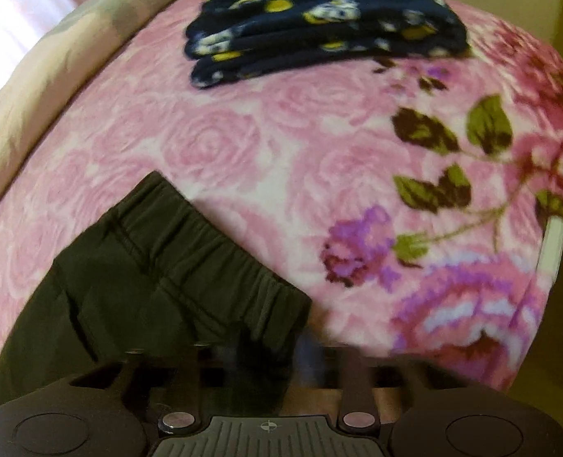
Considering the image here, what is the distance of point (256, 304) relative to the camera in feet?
0.494

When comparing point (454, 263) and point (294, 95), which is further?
point (294, 95)

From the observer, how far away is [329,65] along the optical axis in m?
0.292

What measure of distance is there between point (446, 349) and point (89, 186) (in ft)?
1.308

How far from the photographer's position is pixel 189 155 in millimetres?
287

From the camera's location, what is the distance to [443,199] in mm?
197

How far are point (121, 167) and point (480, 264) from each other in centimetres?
36.0

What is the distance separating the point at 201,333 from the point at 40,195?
41.8 centimetres

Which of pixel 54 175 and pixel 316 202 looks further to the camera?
pixel 54 175

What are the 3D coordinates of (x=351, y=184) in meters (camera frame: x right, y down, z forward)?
(0.052, -0.033, 0.222)

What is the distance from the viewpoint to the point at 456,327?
158 mm

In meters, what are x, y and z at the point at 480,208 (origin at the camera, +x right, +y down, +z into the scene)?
(0.142, -0.017, 0.186)

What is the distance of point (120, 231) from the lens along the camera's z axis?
0.176 metres

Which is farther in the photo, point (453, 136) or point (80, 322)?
point (453, 136)

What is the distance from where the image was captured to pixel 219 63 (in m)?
0.306

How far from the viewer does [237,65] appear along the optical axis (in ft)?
1.004

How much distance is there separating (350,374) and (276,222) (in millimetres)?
158
